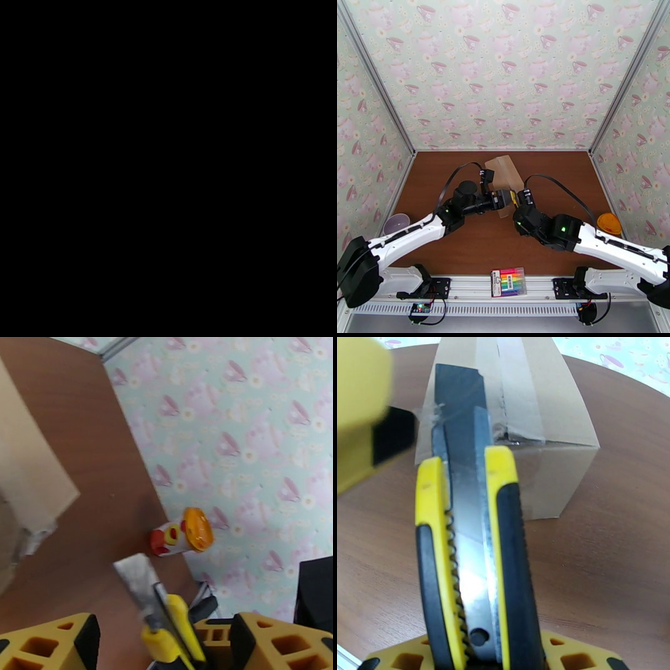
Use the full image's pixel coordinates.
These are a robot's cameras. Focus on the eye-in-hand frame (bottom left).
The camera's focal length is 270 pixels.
The off-center distance of the orange-lidded bottle located at (181, 533) from the gripper centerline is 3 centimetres to the right.
Along where the gripper points, the separation between its tips and the orange-lidded bottle located at (181, 533) is 35 centimetres.
The distance separating the knife located at (165, 620) from the fingertips is 3 centimetres.
